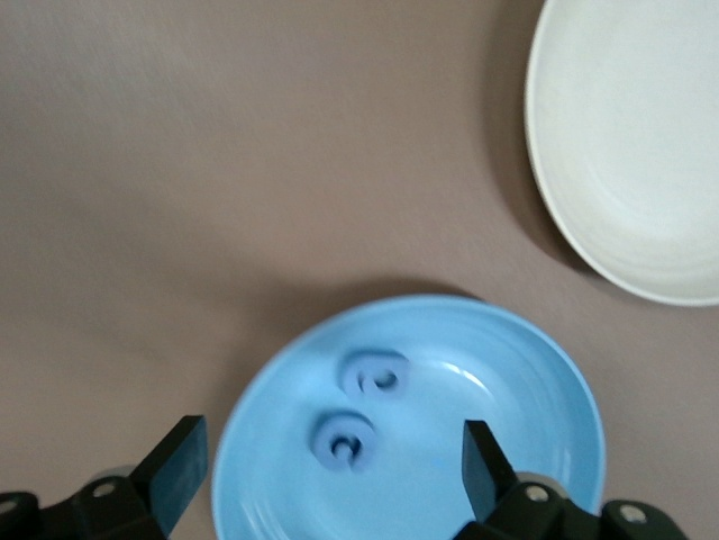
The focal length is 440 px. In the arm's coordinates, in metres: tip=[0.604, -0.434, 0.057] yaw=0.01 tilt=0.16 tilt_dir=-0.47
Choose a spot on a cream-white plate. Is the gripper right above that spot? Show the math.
Cream-white plate: at (622, 101)
Spot straight below the gripper: (326, 381)
Offset right in the picture ≈ 0.153 m
Offset up in the picture ≈ 0.136 m
Picture right, in the arm's axes = (cos(yaw), sin(yaw)) = (cos(0.01), sin(0.01)) = (1.000, 0.010)
Picture up, in the arm's axes = (-sin(yaw), cos(yaw)) = (-0.010, 1.000)
Move = offset right · picture right + offset up · picture up = 0.153 · (1.000, 0.010) + 0.136 · (-0.010, 1.000) = (0.152, 0.138) m
Target = tip + move = (0.604, -0.434) + (0.152, 0.138) = (0.756, -0.296) m
Length of the move = √(0.152² + 0.138²) = 0.205 m
Lined up (within 0.02 m)? 0.205 ≥ 0.02, so no
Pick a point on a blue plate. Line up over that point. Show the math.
Blue plate: at (480, 365)
Spot straight below the gripper: (326, 381)
Offset right in the picture ≈ 0.081 m
Offset up in the picture ≈ 0.003 m
Picture right, in the arm's axes = (cos(yaw), sin(yaw)) = (cos(0.01), sin(0.01)) = (1.000, 0.010)
Picture up, in the arm's axes = (-sin(yaw), cos(yaw)) = (-0.010, 1.000)
Move = offset right · picture right + offset up · picture up = 0.081 · (1.000, 0.010) + 0.003 · (-0.010, 1.000) = (0.081, 0.004) m
Target = tip + move = (0.604, -0.434) + (0.081, 0.004) = (0.685, -0.430) m
Length of the move = √(0.081² + 0.004²) = 0.081 m
Lined up already (within 0.02 m)? 0.081 ≥ 0.02, so no
